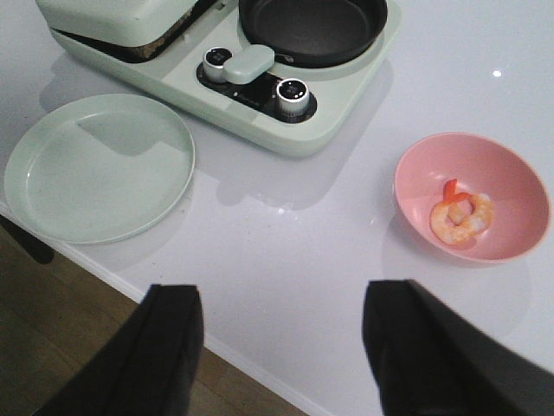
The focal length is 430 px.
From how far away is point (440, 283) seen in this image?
0.395 m

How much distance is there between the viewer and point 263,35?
474 mm

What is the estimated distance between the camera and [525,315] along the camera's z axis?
0.381 m

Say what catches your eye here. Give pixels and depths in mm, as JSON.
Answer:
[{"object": "curled orange shrimp", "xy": [463, 217], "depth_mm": 411}, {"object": "brown crust edge shows", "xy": [164, 40], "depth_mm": 459}, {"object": "pink bowl", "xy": [511, 186], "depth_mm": 407}]

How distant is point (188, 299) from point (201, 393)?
3.413 ft

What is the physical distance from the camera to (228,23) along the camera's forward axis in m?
0.485

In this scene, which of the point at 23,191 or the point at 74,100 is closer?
the point at 23,191

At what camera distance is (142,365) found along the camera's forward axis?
3.20 inches

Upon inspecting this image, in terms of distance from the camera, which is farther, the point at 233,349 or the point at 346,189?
the point at 346,189

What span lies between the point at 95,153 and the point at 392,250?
1.058 ft

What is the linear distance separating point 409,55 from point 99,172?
1.315ft

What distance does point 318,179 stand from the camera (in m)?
0.451

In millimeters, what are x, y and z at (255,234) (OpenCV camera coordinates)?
(-19, 36, 417)

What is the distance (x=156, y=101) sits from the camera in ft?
1.537

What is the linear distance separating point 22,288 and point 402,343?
1.327m

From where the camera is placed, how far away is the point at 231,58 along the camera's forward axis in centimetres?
39.5

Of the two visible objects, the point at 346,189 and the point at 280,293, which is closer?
the point at 280,293

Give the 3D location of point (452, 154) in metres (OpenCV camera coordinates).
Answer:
(0.173, -0.042, 0.418)
